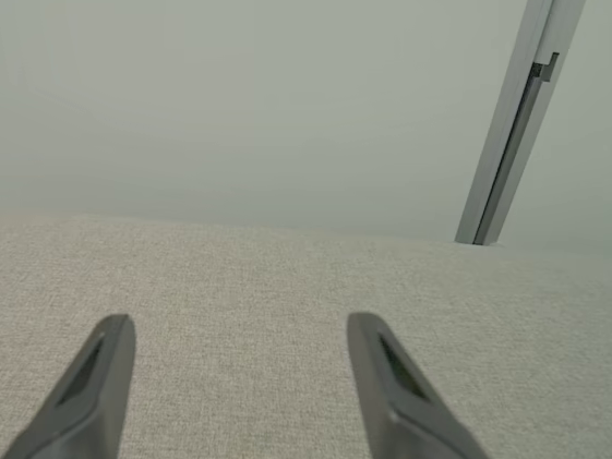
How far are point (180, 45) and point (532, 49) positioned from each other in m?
0.434

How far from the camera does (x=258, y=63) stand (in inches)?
27.07

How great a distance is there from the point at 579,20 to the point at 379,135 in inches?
10.61

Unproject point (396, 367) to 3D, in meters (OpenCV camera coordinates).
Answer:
(0.015, 0.023, 0.089)

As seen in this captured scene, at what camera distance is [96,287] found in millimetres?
334

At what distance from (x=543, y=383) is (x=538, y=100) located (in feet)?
1.766

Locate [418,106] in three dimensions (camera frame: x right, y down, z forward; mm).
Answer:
(142, -156, 724)

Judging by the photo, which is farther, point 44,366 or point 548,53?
point 548,53

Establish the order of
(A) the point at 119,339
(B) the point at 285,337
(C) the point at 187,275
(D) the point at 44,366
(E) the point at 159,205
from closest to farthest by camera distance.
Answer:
(A) the point at 119,339 → (D) the point at 44,366 → (B) the point at 285,337 → (C) the point at 187,275 → (E) the point at 159,205

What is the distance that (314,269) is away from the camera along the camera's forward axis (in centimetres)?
39.4

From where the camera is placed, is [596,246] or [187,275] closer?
[187,275]

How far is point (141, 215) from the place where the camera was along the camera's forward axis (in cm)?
76.0

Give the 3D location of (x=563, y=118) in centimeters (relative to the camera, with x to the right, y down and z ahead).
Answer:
(33.5, -14.4, 75.2)

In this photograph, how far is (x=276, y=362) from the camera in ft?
0.926

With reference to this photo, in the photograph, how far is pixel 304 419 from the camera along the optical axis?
24.7 centimetres

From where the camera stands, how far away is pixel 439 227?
79.9 centimetres

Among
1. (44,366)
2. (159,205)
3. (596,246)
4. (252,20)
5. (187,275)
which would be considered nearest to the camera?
(44,366)

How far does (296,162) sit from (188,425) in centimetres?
54.3

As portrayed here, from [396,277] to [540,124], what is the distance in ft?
1.525

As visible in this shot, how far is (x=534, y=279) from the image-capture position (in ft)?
1.395

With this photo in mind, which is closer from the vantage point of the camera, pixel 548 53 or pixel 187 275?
pixel 187 275

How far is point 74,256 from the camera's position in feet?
1.234

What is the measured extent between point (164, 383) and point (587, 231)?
0.747 metres
